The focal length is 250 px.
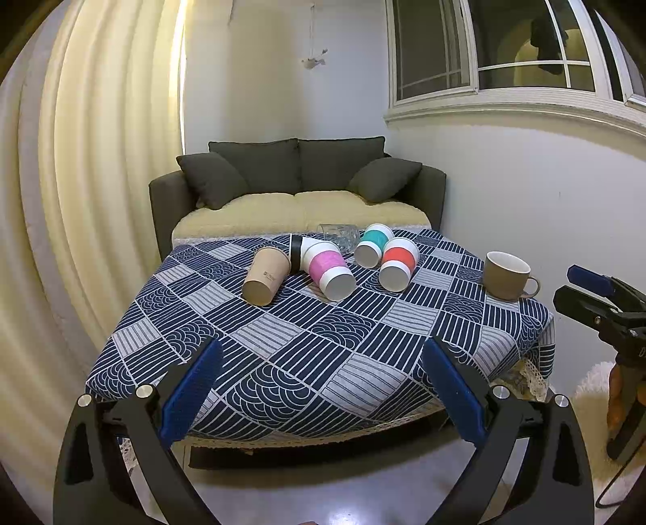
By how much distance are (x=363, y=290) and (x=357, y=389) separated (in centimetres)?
20.5

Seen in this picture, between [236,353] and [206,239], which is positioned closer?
[236,353]

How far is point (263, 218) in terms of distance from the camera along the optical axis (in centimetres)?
95.3

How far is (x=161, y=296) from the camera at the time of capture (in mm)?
392

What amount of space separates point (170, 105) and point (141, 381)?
5.654 ft

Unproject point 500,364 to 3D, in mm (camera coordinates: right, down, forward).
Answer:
(282, 151, 305)

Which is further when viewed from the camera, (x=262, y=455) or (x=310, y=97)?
(x=310, y=97)

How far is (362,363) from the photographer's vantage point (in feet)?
0.911

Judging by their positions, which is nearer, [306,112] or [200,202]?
[200,202]

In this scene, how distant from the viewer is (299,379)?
25.7 cm

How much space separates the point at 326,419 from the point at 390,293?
0.806 feet

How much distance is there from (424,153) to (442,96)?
0.343 meters

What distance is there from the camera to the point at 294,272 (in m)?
0.471

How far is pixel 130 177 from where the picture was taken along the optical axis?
85.4 cm

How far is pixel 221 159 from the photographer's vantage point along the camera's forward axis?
112.9 cm

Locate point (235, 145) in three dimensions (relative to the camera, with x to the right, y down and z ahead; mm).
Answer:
(-511, -722, 1256)

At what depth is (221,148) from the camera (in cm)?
122.2

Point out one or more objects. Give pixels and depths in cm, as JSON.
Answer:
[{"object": "brown mug", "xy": [506, 275], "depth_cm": 36.0}, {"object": "brown paper cup", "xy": [266, 276], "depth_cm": 37.3}, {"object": "teal-banded cup", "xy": [373, 240], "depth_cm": 49.6}, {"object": "table", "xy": [282, 355], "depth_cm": 28.7}, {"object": "black cup", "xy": [295, 252], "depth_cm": 44.8}, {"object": "dark sofa", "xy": [297, 186], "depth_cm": 140.7}]
